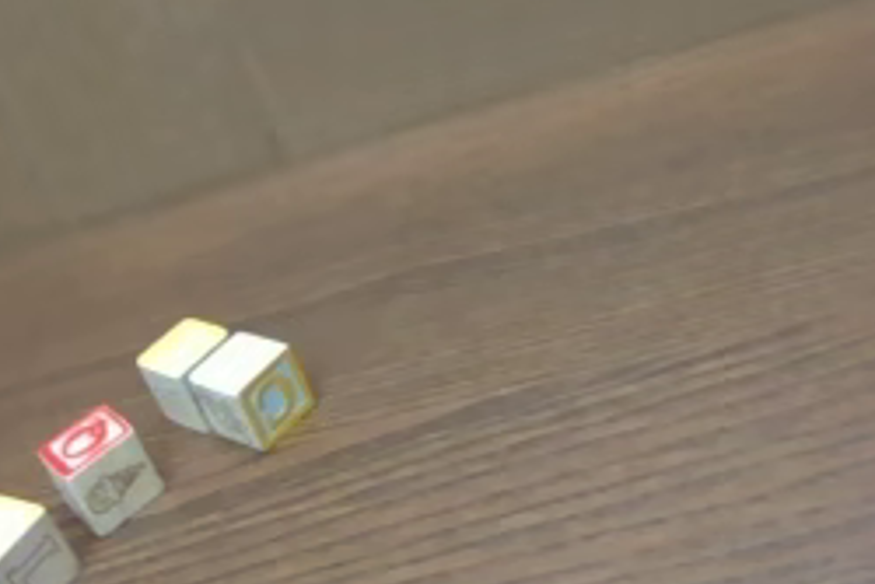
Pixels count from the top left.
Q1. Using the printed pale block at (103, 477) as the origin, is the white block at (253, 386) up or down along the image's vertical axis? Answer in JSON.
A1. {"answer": "up"}

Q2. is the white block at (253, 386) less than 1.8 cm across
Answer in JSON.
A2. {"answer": false}

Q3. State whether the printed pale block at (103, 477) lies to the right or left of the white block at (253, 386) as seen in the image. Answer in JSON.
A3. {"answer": "left"}

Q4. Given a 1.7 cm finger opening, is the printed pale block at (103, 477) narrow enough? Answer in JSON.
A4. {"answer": false}

